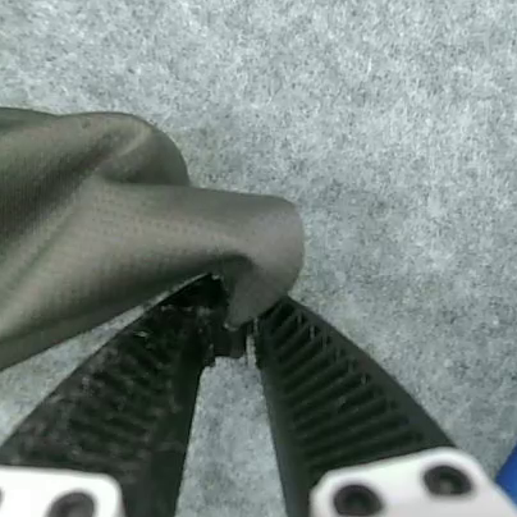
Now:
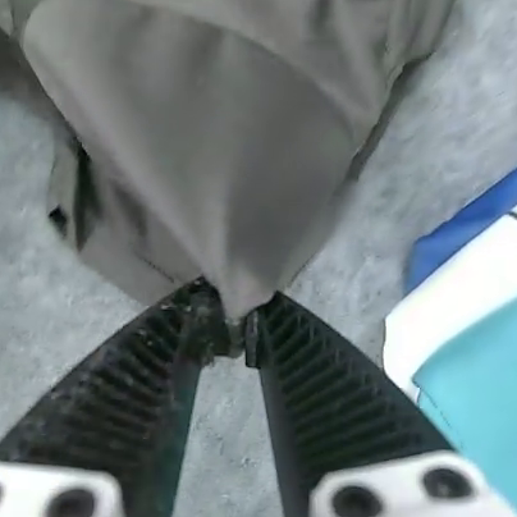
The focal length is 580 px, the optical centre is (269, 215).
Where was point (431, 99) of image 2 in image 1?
hidden
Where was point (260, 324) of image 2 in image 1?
on the gripper
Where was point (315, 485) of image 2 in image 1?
on the gripper
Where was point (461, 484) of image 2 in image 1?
on the gripper
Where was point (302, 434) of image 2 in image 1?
on the gripper
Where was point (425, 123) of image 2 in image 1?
hidden
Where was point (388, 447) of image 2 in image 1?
on the gripper
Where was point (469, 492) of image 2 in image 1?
on the gripper
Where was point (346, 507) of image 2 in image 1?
on the gripper
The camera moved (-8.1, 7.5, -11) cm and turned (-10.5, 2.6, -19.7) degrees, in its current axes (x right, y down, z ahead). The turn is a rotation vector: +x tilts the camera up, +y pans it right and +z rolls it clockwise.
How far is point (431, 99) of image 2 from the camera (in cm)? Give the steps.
Match in image 1: hidden, so can't triangulate
Depth ≈ 26.3 cm
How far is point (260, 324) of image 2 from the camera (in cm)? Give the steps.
Match in image 1: it moves with the camera, so can't triangulate
Depth ≈ 12.3 cm
